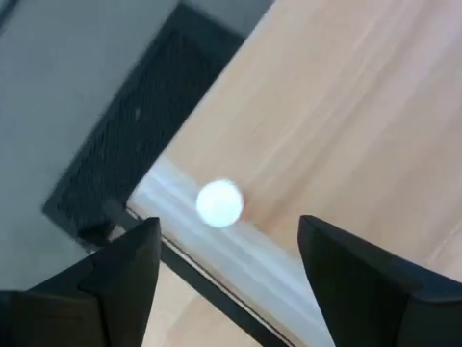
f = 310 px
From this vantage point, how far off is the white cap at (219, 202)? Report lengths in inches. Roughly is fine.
7 inches.
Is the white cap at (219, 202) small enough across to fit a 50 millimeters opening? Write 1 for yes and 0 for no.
1
